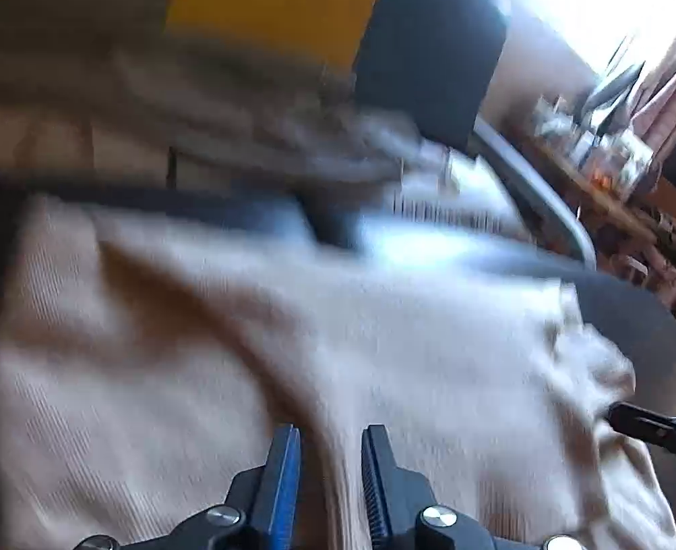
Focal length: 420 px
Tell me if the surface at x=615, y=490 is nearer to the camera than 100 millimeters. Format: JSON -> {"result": false}
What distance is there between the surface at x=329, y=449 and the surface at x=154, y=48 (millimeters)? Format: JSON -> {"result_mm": 666}
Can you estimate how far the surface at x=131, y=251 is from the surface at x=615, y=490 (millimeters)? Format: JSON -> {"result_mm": 354}
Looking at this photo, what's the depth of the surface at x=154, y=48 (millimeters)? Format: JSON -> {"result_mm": 554}
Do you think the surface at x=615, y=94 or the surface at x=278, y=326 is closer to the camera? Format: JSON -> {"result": "surface at x=278, y=326"}
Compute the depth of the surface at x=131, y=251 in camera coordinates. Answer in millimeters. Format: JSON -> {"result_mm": 181}
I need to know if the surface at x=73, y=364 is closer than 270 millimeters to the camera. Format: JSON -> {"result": true}
